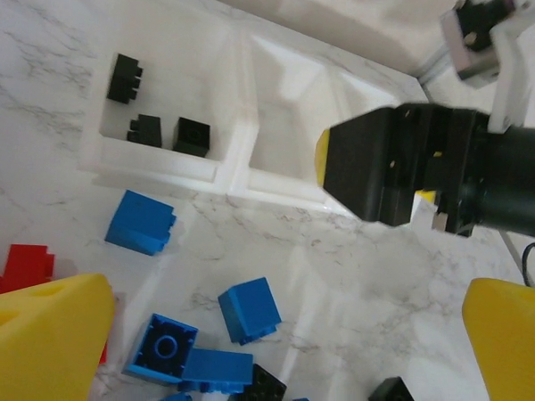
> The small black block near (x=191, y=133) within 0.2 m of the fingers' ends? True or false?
false
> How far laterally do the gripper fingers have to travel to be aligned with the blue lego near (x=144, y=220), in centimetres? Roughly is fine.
left: 11 cm
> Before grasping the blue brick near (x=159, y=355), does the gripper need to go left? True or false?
true
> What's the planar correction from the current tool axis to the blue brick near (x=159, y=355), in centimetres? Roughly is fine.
left: 8 cm, then down: 12 cm
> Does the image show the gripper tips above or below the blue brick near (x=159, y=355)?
above
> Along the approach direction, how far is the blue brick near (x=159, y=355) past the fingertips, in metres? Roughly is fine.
0.06 m
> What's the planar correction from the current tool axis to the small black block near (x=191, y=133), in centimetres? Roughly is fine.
left: 9 cm, then down: 5 cm
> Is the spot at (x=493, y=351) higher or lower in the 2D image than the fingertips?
lower
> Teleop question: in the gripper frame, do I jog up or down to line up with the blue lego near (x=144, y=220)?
down
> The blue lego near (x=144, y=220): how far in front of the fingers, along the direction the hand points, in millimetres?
142 mm
